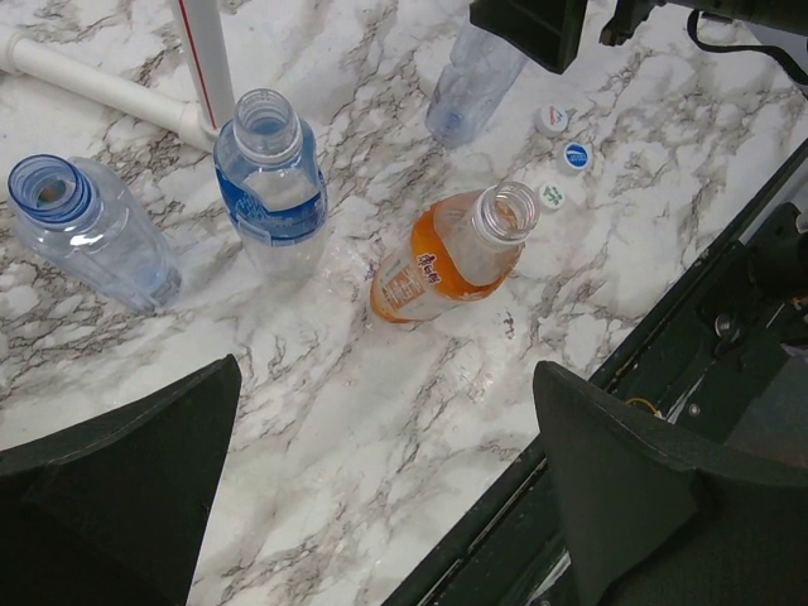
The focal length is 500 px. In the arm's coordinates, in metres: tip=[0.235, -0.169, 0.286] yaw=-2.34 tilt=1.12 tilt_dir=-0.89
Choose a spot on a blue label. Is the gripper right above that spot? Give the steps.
Blue label: at (279, 227)
Spot straight below the gripper: (317, 406)
Error right in the image ~ -0.036 m
Error up in the image ~ 0.093 m
Image right, in the arm's axes = (cos(yaw), sin(yaw)) = (cos(-2.34), sin(-2.34)) = (-0.696, -0.718)
Image up, in the arm's axes = (-sin(yaw), cos(yaw)) = (0.718, -0.696)
Move = error right * image right + error up * image up = -0.036 * (-0.696, -0.718) + 0.093 * (0.718, -0.696) = (0.092, -0.039) m
Goal = tip + move = (0.235, -0.169) + (0.092, -0.039) = (0.327, -0.208) m
Distance to move = sqrt(0.092**2 + (-0.039)**2) = 0.100 m
Lined up (within 0.02 m)? 0.100 >= 0.02, so no
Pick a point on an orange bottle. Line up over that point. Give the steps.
Orange bottle: at (463, 246)
Spot straight below the gripper: (317, 406)
Error right in the image ~ 0.056 m
Error up in the image ~ 0.073 m
Image right, in the arm's axes = (cos(yaw), sin(yaw)) = (cos(-2.34), sin(-2.34)) = (-0.696, -0.718)
Image up, in the arm's axes = (-sin(yaw), cos(yaw)) = (0.718, -0.696)
Move = error right * image right + error up * image up = 0.056 * (-0.696, -0.718) + 0.073 * (0.718, -0.696) = (0.013, -0.091) m
Goal = tip + move = (0.235, -0.169) + (0.013, -0.091) = (0.248, -0.260) m
Distance to move = sqrt(0.013**2 + (-0.091)**2) = 0.092 m
Already lined up (within 0.02 m)? 0.092 >= 0.02, so no
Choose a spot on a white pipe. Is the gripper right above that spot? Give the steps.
White pipe: at (197, 19)
Spot straight below the gripper: (317, 406)
Error right in the image ~ -0.087 m
Error up in the image ~ 0.200 m
Image right, in the arm's axes = (cos(yaw), sin(yaw)) = (cos(-2.34), sin(-2.34)) = (-0.696, -0.718)
Image up, in the arm's axes = (-sin(yaw), cos(yaw)) = (0.718, -0.696)
Move = error right * image right + error up * image up = -0.087 * (-0.696, -0.718) + 0.200 * (0.718, -0.696) = (0.204, -0.077) m
Goal = tip + move = (0.235, -0.169) + (0.204, -0.077) = (0.439, -0.246) m
Distance to move = sqrt(0.204**2 + (-0.077)**2) = 0.218 m
Lined up (within 0.02 m)? 0.218 >= 0.02, so no
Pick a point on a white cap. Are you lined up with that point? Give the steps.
White cap: at (551, 120)
Spot straight below the gripper: (317, 406)
Error right in the image ~ 0.221 m
Error up in the image ~ 0.286 m
Image right, in the arm's axes = (cos(yaw), sin(yaw)) = (cos(-2.34), sin(-2.34)) = (-0.696, -0.718)
Image up, in the arm's axes = (-sin(yaw), cos(yaw)) = (0.718, -0.696)
Move = error right * image right + error up * image up = 0.221 * (-0.696, -0.718) + 0.286 * (0.718, -0.696) = (0.052, -0.358) m
Goal = tip + move = (0.235, -0.169) + (0.052, -0.358) = (0.287, -0.527) m
Distance to move = sqrt(0.052**2 + (-0.358)**2) = 0.362 m
Lined up (within 0.02 m)? 0.362 >= 0.02, so no
